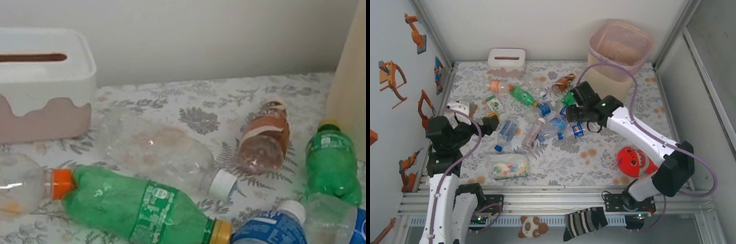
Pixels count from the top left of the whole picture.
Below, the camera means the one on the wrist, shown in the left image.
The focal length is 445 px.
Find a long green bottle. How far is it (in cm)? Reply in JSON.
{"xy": [144, 206], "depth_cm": 40.5}
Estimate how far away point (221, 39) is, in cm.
74.9
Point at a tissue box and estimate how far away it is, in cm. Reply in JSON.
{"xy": [2, 81], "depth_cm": 45.9}
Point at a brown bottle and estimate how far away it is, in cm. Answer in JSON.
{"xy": [265, 139], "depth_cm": 51.8}
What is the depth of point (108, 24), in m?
0.649
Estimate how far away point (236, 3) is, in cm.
71.8
